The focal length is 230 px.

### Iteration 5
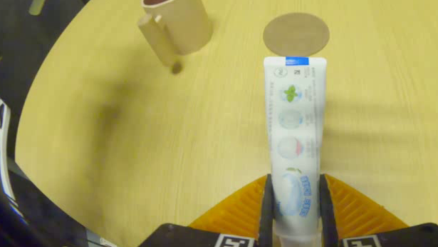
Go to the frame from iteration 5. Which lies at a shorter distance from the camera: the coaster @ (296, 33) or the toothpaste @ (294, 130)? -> the toothpaste

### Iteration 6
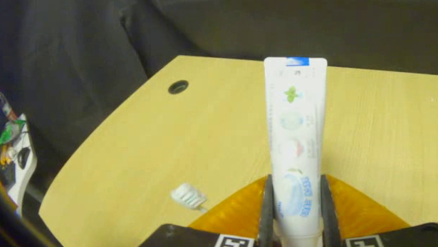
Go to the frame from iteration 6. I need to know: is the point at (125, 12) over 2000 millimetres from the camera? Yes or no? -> no
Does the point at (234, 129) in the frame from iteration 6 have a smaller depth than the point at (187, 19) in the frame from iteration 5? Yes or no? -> no
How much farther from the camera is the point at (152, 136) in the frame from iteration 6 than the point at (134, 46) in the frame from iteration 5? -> 57 millimetres
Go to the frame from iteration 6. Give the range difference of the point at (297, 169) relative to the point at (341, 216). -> 27 millimetres
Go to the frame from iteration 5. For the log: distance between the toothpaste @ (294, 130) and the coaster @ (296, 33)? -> 224 millimetres
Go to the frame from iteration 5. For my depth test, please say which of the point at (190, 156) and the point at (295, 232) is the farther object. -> the point at (190, 156)
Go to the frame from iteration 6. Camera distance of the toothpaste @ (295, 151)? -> 116 millimetres
